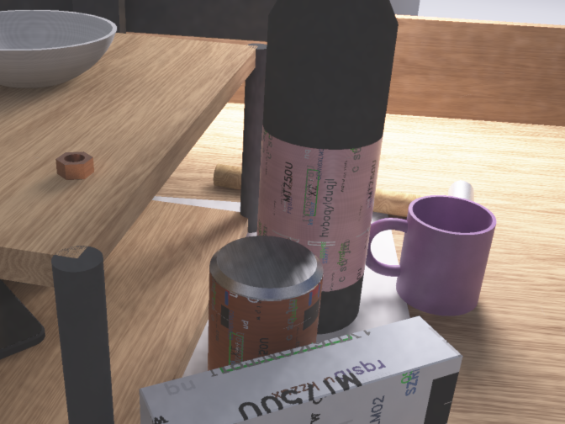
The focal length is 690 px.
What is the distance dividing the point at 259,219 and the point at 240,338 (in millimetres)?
157

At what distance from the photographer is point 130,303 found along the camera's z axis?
20.91 inches

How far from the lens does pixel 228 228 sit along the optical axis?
2.124ft

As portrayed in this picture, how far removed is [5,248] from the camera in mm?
281

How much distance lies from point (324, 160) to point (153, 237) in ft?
0.718

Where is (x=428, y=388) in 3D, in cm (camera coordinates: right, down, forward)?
(7.9, 9.6, 37.8)

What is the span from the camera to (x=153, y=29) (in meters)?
0.823

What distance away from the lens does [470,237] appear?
54.0 centimetres

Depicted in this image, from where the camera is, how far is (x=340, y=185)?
48.1 cm

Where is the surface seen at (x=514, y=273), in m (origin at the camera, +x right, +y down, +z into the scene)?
(0.212, 0.057, 0.642)

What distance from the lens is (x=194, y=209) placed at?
0.676 metres

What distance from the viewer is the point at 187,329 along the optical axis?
50.7 cm

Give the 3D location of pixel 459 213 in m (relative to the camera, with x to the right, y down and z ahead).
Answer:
(0.152, 0.001, 0.600)

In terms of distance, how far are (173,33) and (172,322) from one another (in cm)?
43.3

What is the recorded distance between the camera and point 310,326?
39.7cm
